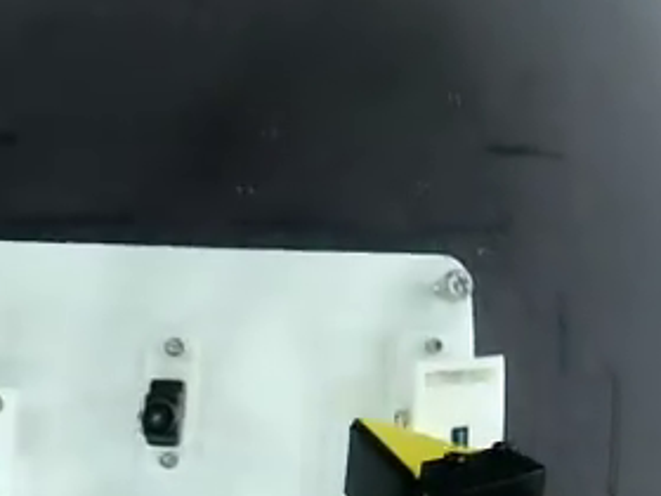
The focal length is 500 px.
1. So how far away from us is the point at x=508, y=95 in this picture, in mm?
It's roughly 202 mm from the lens.
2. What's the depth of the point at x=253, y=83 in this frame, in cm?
Close to 17.1 cm.
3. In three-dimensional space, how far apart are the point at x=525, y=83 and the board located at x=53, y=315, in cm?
Straight line: 21.0 cm.
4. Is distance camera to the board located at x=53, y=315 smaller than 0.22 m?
Yes
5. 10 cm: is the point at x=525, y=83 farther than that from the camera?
Yes
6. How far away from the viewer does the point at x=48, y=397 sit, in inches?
It's about 4.7 in away.
